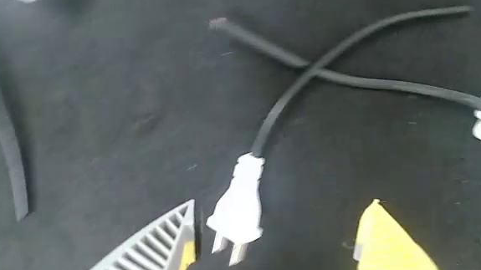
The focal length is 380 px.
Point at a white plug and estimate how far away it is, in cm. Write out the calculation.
Pixel: (235, 218)
Opposite edges: (220, 198), (259, 218)
Span in the image = sqrt((259 - 220)^2 + (218 - 198)^2) = 44 px
Real span: about 2.2 cm
Depth = focal length * real span / span in the image = 380 * 2.2 / 44 = 19.0 cm
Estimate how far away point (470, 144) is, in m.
0.192
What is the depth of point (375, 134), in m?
0.188
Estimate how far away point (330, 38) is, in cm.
17.6
